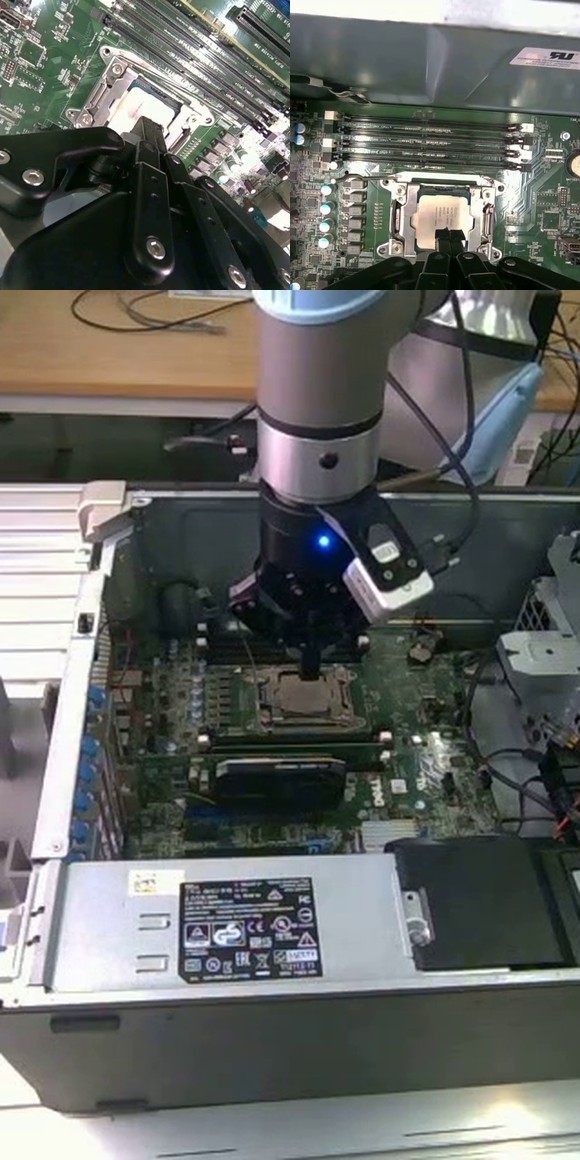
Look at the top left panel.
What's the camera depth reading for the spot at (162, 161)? About 12.5 cm from the camera.
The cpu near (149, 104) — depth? It's about 17.9 cm away.
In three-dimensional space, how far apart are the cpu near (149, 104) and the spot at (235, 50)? Close to 7.0 cm.
